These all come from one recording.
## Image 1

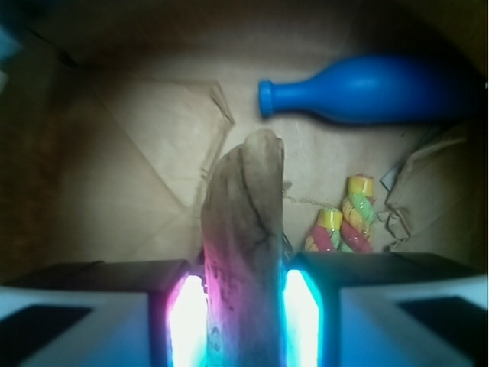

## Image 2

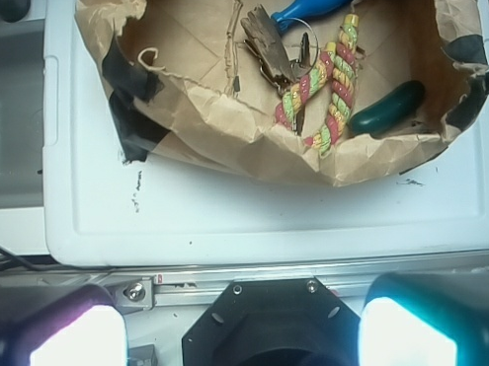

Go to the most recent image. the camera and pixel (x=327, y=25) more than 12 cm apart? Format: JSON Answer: {"result": true}
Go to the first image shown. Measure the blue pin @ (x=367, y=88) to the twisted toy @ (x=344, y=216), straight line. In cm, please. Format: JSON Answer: {"result_cm": 6.6}
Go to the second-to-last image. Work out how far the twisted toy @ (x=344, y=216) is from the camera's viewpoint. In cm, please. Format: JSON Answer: {"result_cm": 13.8}
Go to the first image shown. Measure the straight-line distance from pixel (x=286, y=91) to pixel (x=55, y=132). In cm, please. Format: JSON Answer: {"result_cm": 13.5}
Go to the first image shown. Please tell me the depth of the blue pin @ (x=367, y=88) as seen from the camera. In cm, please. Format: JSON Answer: {"result_cm": 11.9}
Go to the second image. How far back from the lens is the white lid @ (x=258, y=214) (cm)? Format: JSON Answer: {"result_cm": 27.9}
